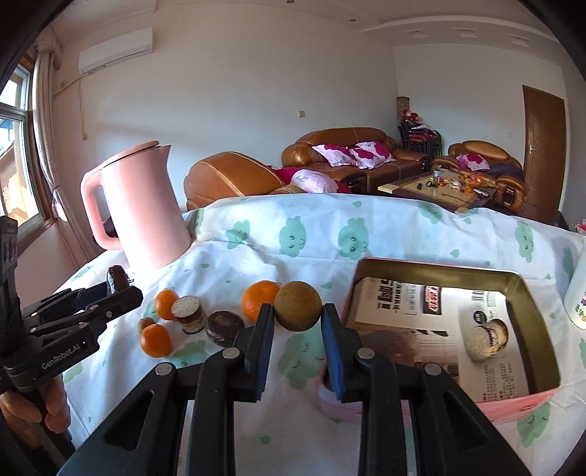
<question>How far does pixel (174, 152) lie from the point of view of this shot?
A) 6 feet
B) 10 feet</question>
<answer>A) 6 feet</answer>
<question>Measure how far pixel (174, 152) and pixel (361, 326) are from each other.
A) 8 feet
B) 12 feet
C) 19 feet</question>
<answer>A) 8 feet</answer>
<question>Looking at this photo, what's the depth of pixel (443, 196)?
A) 10 feet
B) 4 feet</question>
<answer>B) 4 feet</answer>
<question>At what distance from the camera does pixel (293, 100) appear?
A) 16 feet
B) 8 feet</question>
<answer>B) 8 feet</answer>
<question>If you measured straight from pixel (255, 104) to pixel (443, 196) with a ruler, what would you get?
A) 3 feet
B) 2 feet
C) 7 feet
D) 5 feet</question>
<answer>C) 7 feet</answer>
<question>how far is it pixel (379, 260) to pixel (293, 100)
A) 9 feet
B) 56 feet
C) 17 feet
D) 31 feet</question>
<answer>A) 9 feet</answer>
<question>Does pixel (361, 326) lie beyond 1.4 feet of the camera?
A) Yes
B) No</question>
<answer>B) No</answer>
